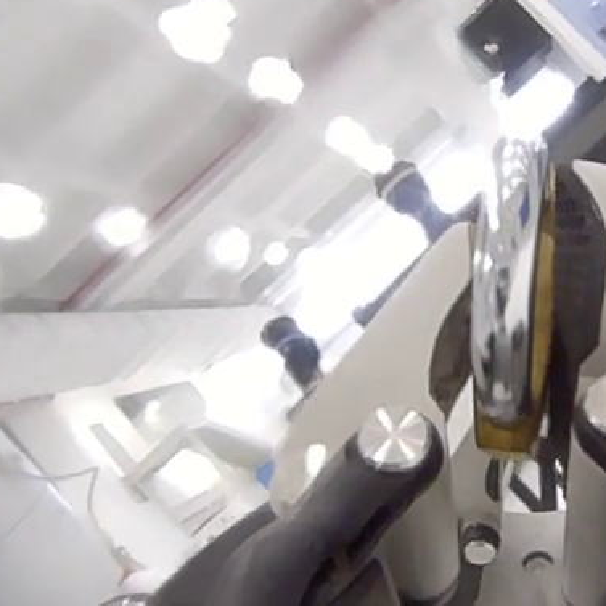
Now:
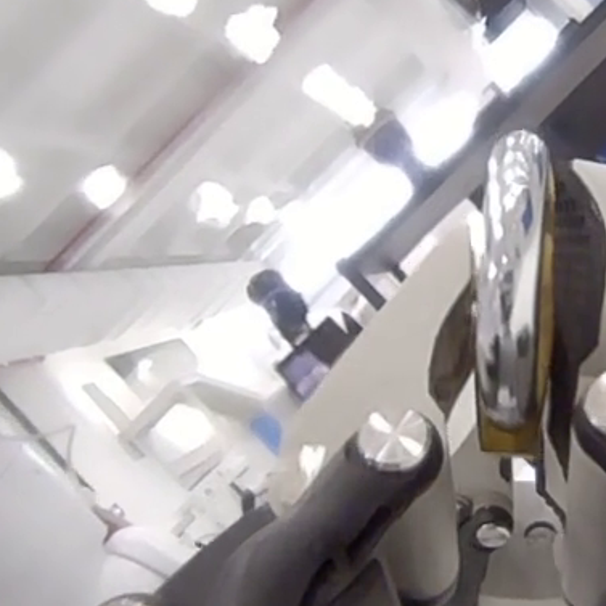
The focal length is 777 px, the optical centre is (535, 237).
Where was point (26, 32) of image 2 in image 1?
[57, 76]
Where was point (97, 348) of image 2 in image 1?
[107, 388]
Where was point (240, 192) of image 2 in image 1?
[257, 236]
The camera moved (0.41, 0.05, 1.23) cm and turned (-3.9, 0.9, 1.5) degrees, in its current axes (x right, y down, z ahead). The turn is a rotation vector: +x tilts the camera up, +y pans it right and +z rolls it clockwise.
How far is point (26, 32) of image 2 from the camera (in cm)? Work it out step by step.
Same point in image 1: (57, 76)
Lens distortion: too large to triangulate
Depth ≈ 390.3 cm
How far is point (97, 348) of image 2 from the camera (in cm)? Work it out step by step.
Same point in image 1: (107, 388)
Lens distortion: too large to triangulate
Depth ≈ 555.9 cm
